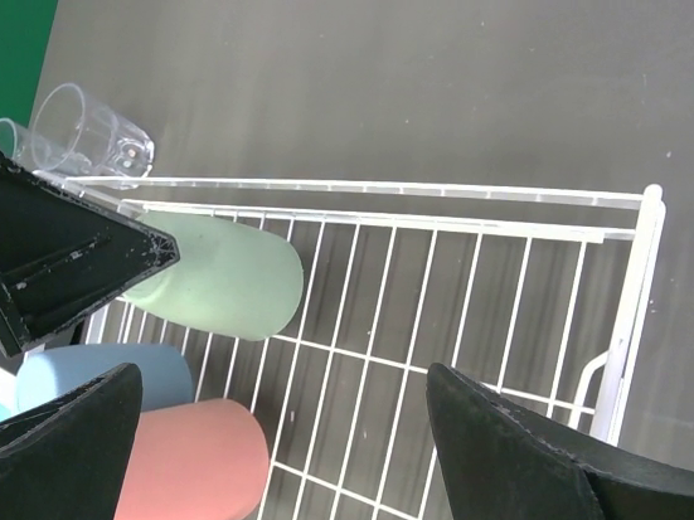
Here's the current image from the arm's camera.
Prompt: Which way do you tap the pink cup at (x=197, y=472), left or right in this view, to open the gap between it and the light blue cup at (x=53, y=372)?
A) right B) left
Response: A) right

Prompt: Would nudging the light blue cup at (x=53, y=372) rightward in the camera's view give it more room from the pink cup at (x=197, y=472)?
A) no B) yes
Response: A) no

